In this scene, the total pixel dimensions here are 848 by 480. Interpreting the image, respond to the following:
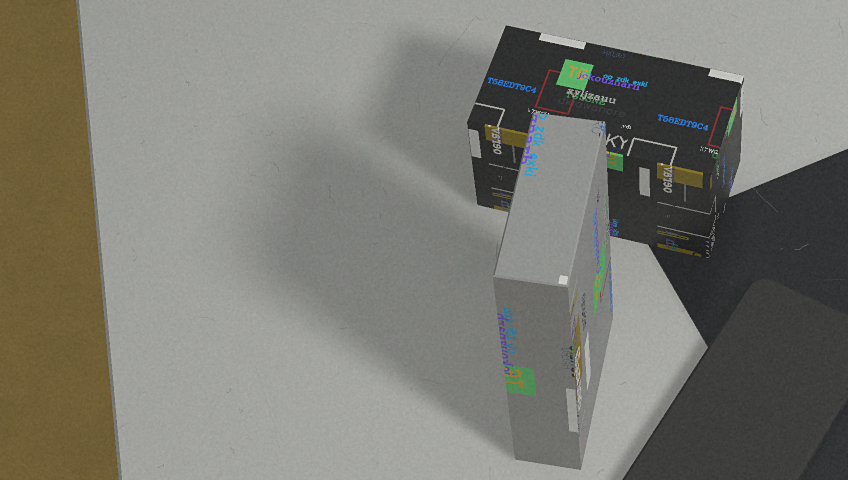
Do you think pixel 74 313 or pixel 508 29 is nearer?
pixel 508 29

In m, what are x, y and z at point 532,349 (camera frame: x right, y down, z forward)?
(0.049, 0.049, 1.038)

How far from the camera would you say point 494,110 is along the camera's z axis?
1155mm

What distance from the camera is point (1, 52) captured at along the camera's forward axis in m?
2.090

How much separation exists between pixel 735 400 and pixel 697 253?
0.090m

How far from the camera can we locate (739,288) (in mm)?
1173

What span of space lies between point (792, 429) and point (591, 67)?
0.206 meters

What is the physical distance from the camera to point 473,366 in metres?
1.165

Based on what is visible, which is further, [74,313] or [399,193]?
[74,313]

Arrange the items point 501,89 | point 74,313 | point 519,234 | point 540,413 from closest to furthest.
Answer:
point 519,234 → point 540,413 → point 501,89 → point 74,313

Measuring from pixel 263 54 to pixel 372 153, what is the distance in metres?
0.094

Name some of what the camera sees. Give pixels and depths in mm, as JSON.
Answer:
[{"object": "box", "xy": [646, 127], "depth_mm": 1141}]

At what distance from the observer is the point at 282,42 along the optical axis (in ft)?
4.230

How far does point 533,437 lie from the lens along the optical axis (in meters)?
1.109

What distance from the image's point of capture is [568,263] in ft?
3.256

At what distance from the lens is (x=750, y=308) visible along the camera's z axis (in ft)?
3.796

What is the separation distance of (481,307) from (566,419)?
4.53 inches

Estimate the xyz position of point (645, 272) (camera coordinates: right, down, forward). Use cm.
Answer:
(11.3, 1.7, 118.6)
